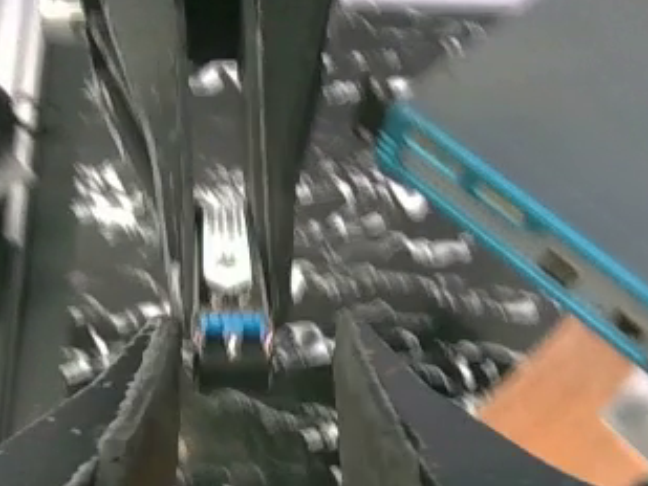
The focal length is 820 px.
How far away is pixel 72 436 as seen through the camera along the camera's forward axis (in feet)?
0.295

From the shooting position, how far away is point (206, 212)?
18.5cm

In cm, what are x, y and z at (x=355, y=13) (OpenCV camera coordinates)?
(3.1, -23.2, 83.1)

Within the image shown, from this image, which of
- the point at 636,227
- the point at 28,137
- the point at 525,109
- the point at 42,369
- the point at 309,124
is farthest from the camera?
the point at 28,137

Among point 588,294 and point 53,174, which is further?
point 53,174

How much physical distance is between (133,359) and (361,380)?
0.034 meters

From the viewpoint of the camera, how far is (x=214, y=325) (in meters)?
0.147

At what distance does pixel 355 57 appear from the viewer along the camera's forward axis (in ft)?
2.625

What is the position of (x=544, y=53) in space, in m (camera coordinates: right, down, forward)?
(0.103, -0.089, 0.392)

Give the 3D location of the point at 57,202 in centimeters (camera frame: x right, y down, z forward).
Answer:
(-22.1, -3.4, 66.8)

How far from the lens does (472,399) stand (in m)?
0.638

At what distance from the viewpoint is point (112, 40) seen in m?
0.168

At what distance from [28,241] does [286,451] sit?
264mm

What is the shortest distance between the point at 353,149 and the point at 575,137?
386 mm

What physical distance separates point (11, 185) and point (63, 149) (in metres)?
0.062

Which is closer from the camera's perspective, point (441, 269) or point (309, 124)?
point (309, 124)

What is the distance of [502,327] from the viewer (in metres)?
0.674

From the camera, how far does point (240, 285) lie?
160 mm

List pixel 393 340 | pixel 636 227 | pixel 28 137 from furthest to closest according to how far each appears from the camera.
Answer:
pixel 28 137
pixel 393 340
pixel 636 227

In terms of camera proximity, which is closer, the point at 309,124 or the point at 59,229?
the point at 309,124

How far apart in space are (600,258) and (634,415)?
350 mm

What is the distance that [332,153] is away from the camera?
73.6 cm

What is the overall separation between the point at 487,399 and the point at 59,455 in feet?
1.907
